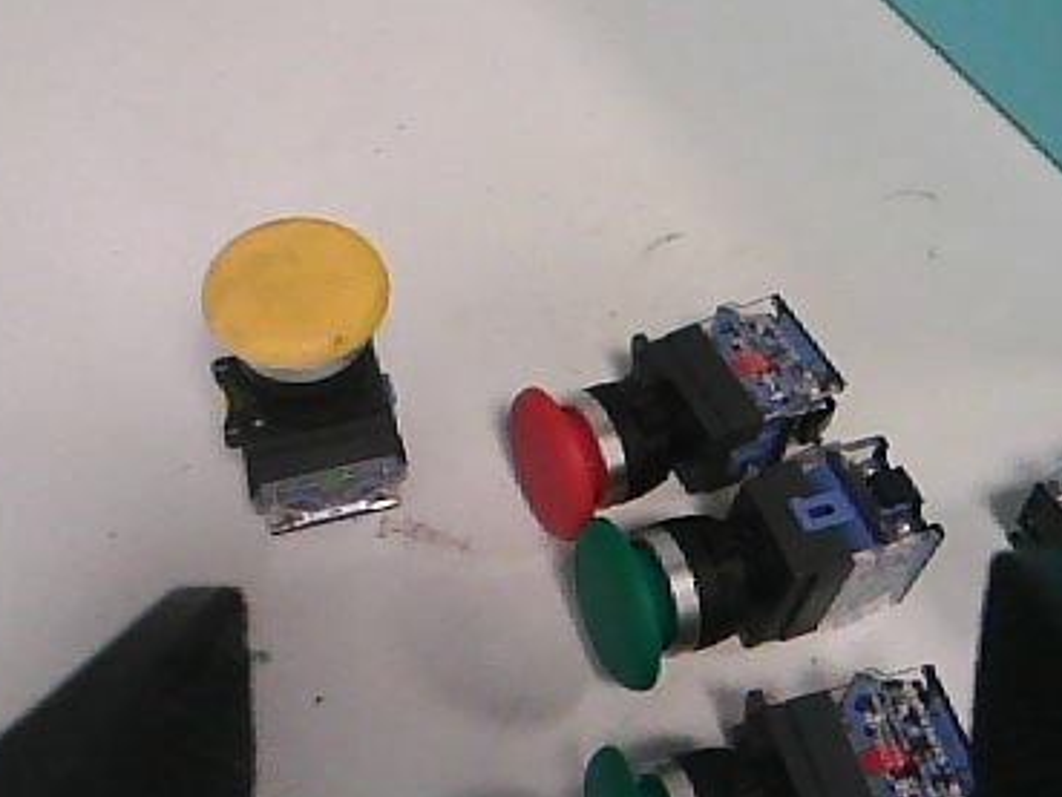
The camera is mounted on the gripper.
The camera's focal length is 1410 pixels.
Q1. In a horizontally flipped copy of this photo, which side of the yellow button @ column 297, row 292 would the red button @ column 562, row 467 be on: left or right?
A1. left

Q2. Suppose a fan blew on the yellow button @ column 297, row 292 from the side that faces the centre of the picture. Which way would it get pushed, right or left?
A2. left

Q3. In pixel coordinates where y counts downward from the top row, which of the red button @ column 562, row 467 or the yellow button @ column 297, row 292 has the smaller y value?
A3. the yellow button

